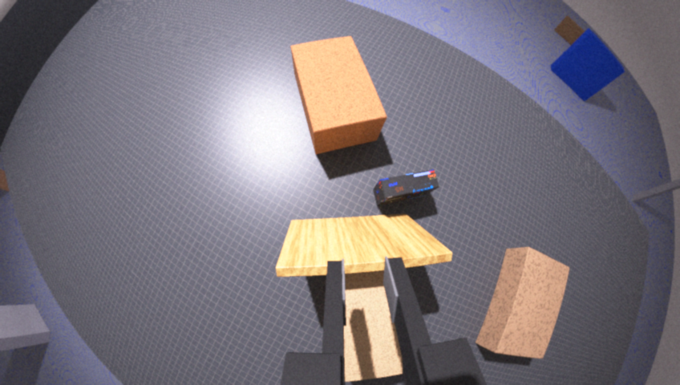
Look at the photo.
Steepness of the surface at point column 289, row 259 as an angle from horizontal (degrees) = 66
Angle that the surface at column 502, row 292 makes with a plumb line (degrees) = 0
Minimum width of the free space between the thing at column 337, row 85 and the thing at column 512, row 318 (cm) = 21
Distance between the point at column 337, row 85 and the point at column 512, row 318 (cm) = 31
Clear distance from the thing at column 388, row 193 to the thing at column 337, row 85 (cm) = 5
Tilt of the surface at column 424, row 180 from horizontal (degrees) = 0
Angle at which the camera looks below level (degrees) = 76
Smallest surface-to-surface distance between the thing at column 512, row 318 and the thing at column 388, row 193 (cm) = 13
